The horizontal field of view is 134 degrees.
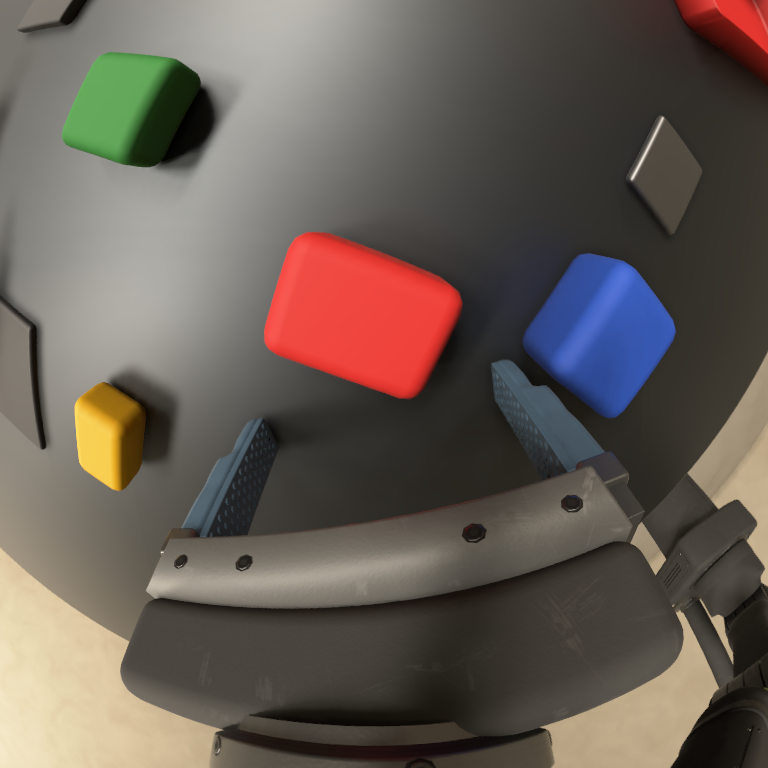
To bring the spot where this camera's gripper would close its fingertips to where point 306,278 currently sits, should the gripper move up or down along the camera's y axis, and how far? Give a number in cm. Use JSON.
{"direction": "up", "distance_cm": 4.4}

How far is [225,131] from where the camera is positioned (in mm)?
97

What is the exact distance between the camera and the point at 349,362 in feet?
0.36

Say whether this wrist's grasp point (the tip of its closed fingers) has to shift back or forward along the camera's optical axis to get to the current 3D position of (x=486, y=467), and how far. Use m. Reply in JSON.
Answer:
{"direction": "forward", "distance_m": 0.021}

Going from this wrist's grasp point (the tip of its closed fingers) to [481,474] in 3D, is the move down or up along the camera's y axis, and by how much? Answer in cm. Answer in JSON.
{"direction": "down", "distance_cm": 4.0}

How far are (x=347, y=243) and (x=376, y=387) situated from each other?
50 millimetres

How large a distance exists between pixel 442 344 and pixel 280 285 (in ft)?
0.19

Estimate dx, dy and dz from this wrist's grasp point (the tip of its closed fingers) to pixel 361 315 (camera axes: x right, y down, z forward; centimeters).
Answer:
(-0.4, -3.3, -5.3)

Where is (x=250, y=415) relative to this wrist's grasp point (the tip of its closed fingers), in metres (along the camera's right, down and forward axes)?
(-0.064, 0.004, 0.003)

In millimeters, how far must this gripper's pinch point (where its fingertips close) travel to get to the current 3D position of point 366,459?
33

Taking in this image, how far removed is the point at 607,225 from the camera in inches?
4.56

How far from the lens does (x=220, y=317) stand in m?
0.13

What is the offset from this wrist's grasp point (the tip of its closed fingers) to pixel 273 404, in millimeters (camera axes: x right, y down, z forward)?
(-51, -2, 0)

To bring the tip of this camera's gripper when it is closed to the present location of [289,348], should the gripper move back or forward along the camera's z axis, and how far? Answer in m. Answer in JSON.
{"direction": "back", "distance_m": 0.048}

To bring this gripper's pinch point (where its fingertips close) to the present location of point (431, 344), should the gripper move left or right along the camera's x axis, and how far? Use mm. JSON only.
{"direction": "right", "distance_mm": 19}

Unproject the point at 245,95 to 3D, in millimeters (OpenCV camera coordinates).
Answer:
(-57, -119, 90)

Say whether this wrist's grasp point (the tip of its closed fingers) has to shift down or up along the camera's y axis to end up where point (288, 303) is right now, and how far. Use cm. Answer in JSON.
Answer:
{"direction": "up", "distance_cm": 3.7}

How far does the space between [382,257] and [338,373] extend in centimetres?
4.2

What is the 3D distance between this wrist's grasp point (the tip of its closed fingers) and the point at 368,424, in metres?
0.01

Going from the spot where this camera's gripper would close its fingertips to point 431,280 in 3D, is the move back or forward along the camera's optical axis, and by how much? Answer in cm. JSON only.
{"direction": "back", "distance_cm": 5.3}
